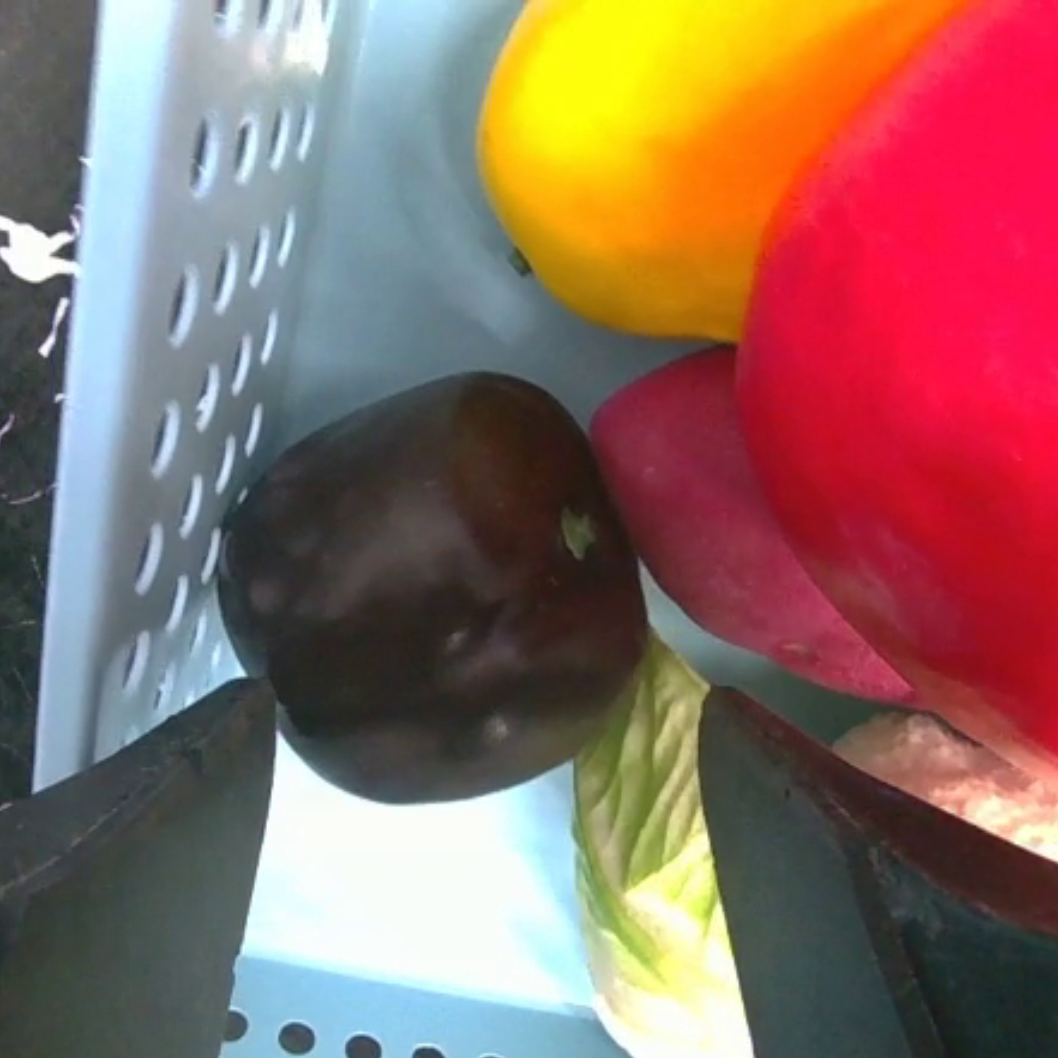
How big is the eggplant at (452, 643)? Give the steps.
True size ≈ 5.8 cm
Edge pixels: (355, 413), (512, 786)
Size in pixels = sqrt((512 - 355)^2 + (786 - 413)^2) = 405 px
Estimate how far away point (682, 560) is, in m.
0.15
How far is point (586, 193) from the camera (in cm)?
12.5
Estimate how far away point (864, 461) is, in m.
0.09
